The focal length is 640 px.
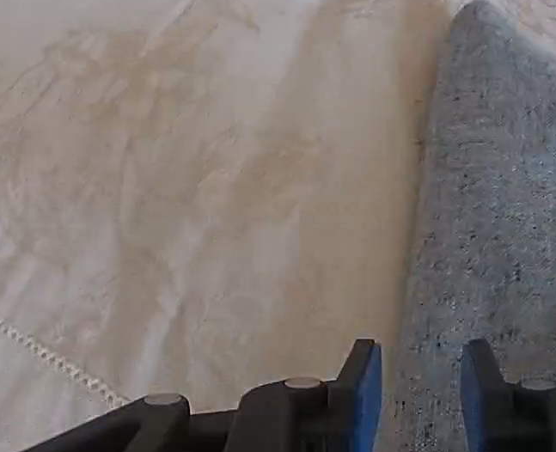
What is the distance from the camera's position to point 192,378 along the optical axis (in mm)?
230

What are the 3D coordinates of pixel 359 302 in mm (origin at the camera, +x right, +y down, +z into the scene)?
(30, 28, 232)

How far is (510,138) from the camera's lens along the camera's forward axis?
22.8cm

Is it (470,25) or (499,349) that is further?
(470,25)

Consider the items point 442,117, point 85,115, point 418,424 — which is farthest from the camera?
point 85,115

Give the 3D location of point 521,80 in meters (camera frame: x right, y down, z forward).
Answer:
(0.096, -0.059, 0.239)

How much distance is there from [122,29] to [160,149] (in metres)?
0.074

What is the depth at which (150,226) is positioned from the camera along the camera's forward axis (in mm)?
254

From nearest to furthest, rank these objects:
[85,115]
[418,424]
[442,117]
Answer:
[418,424], [442,117], [85,115]

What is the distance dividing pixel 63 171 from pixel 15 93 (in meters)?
0.056

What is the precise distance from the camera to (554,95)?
0.769 feet

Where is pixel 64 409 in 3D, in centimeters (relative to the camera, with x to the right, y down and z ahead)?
(-8.5, 6.9, 23.1)

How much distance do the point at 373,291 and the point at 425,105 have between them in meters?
0.086

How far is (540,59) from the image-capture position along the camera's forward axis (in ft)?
0.802

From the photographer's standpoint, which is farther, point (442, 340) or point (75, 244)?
point (75, 244)

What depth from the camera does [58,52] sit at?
0.294 meters

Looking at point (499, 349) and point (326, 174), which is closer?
point (499, 349)

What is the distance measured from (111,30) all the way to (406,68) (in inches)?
5.70

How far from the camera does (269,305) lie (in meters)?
0.236

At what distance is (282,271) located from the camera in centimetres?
24.1

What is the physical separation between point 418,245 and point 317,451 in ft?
0.432

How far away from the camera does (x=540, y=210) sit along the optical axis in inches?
8.44
